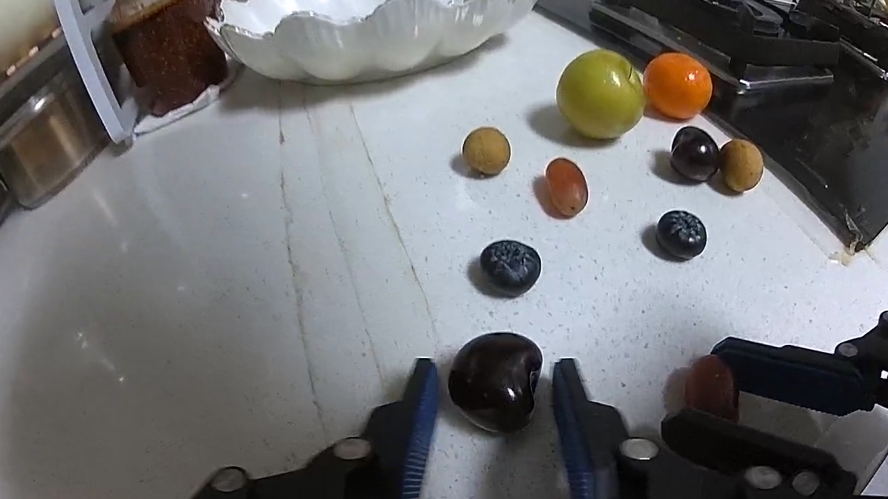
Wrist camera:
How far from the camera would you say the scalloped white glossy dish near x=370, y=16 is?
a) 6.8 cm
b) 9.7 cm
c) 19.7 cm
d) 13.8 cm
c) 19.7 cm
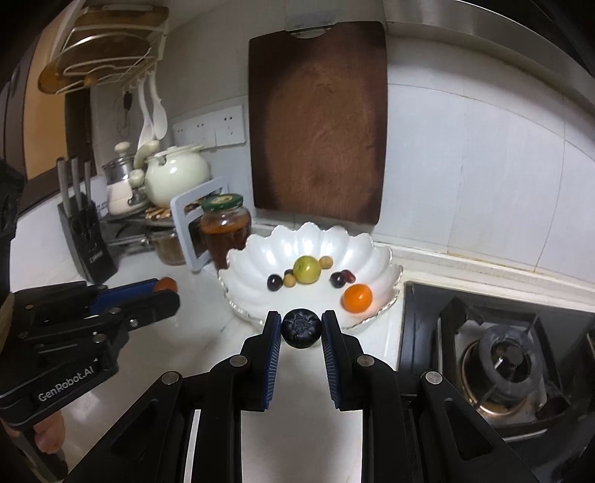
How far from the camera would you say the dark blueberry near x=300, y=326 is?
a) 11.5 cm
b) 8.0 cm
a) 11.5 cm
